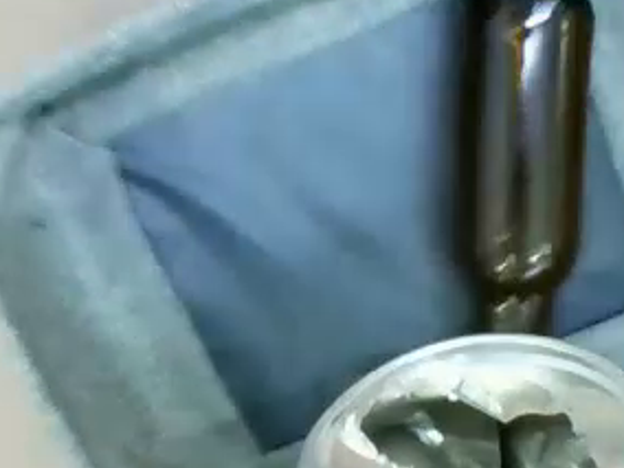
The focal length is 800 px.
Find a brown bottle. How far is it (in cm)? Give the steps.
Position in the image: (528, 135)
Edge pixels: (460, 146), (585, 153)
Apparent size = √((585 − 460)² + (153 − 146)²) = 125 px
Actual size ≈ 4.8 cm
Depth = focal length × actual size / apparent size = 800 × 4.8 / 125 = 30.7 cm
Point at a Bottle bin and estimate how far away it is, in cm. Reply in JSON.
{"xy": [49, 255], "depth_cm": 32.2}
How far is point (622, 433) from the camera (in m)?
0.10
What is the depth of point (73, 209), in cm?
33.2
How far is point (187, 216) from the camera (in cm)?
34.3
